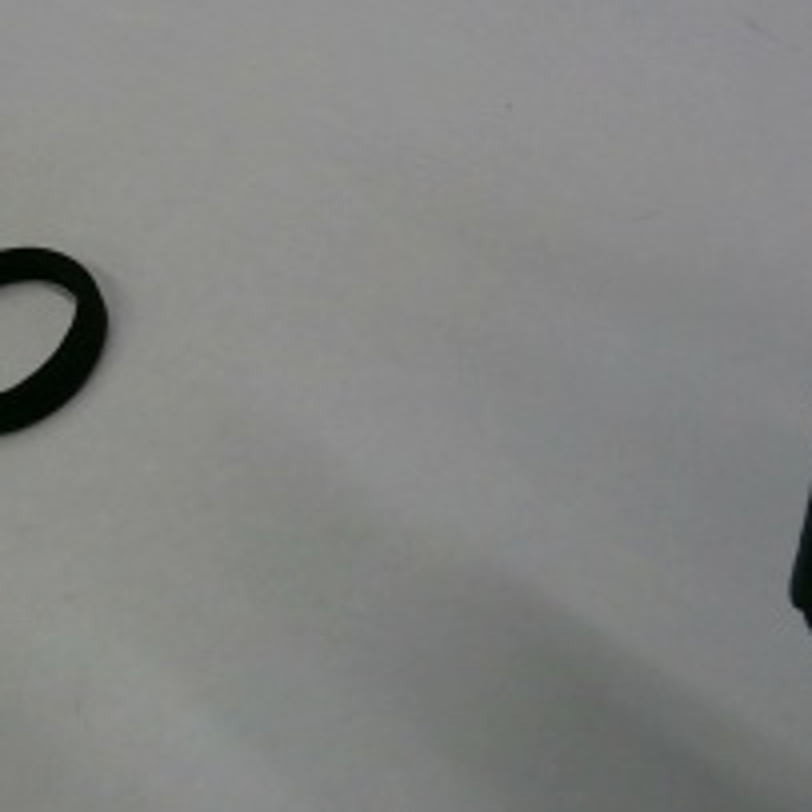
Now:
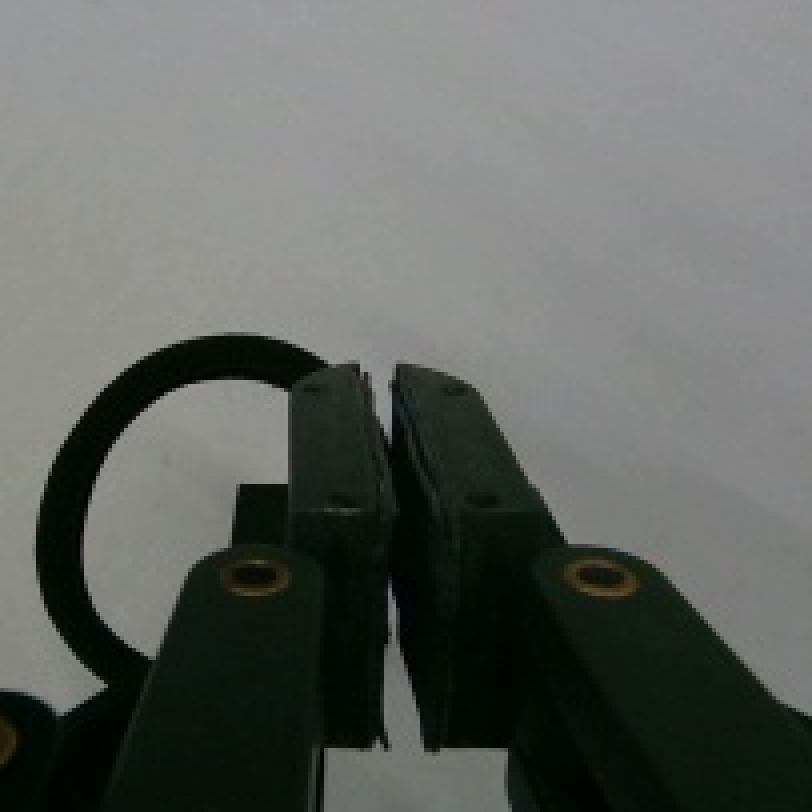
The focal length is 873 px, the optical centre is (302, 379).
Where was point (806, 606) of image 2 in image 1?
[446, 294]
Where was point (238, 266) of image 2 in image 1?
[25, 147]
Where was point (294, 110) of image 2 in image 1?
[77, 45]
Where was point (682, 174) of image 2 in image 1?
[373, 42]
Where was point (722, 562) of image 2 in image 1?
[383, 276]
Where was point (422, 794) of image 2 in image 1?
[137, 456]
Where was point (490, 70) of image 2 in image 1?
out of view
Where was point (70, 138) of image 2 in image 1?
out of view
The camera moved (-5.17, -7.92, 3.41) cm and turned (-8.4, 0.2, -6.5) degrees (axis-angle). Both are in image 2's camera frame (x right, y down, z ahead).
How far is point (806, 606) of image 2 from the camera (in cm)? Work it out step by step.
In image 1: (446, 294)
Lens distortion: small
Corrected for the turn = (446, 294) rotated by (8.4, -0.2, 6.5) degrees = (463, 180)
Disparity in y = 180 - 606 = -426 px
Pixels from centre = 180 - 379 = -199 px
Depth = (focal length * move down - pixels from centre * move ahead) / disparity = (873 * (-7.92) - (-199) * 3.41) / (-426) = (-6914.16 - (-678.59)) / (-426) = -6235.57 / (-426) = 14.6 cm
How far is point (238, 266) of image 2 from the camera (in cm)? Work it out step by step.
In image 1: (25, 147)
Lens distortion: small
Corrected for the turn = (25, 147) rotated by (8.4, -0.2, 6.5) degrees = (43, -29)
Disparity in y = -29 - 266 = -295 px
Pixels from centre = -29 - 379 = -408 px
Depth = (focal length * move down - pixels from centre * move ahead) / disparity = (873 * (-7.92) - (-408) * 3.41) / (-295) = (-6914.16 - (-1391.28)) / (-295) = -5522.88 / (-295) = 18.7 cm
